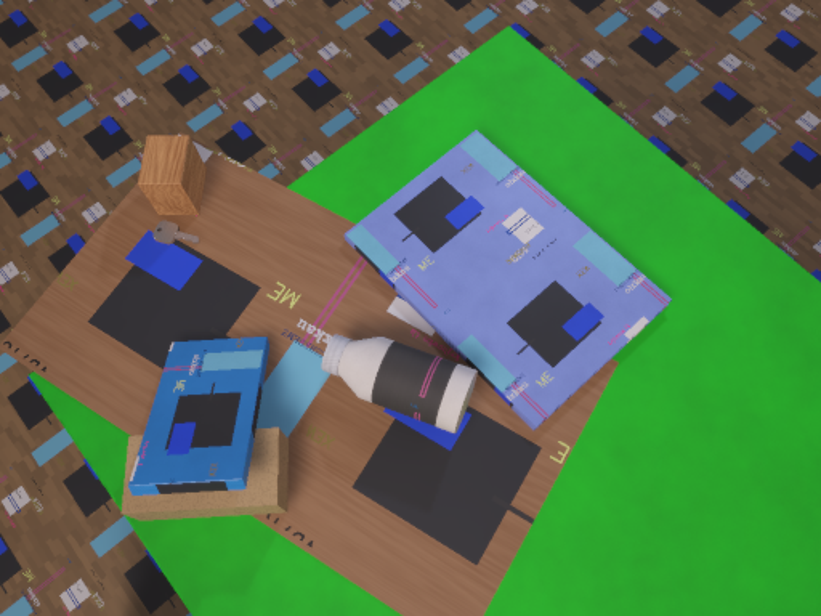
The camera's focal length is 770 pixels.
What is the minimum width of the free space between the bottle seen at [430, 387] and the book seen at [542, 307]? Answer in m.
0.009 m

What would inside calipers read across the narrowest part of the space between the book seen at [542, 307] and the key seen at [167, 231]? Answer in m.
0.126 m

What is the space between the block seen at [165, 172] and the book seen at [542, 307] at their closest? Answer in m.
0.133 m

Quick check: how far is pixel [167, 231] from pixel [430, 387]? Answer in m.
0.281 m

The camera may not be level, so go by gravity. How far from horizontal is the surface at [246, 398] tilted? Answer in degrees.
25°

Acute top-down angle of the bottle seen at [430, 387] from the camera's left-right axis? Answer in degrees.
22°

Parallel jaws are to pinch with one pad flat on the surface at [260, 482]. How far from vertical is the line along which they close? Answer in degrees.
0°

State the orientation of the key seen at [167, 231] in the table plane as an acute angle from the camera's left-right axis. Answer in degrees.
18°

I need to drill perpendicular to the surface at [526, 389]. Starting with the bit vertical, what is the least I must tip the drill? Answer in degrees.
0°

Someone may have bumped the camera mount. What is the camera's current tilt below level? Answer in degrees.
67°

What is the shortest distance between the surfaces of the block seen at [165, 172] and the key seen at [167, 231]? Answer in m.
0.007 m

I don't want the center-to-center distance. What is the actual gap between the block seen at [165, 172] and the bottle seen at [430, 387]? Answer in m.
0.181 m

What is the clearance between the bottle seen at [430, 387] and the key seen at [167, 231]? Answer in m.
0.162 m

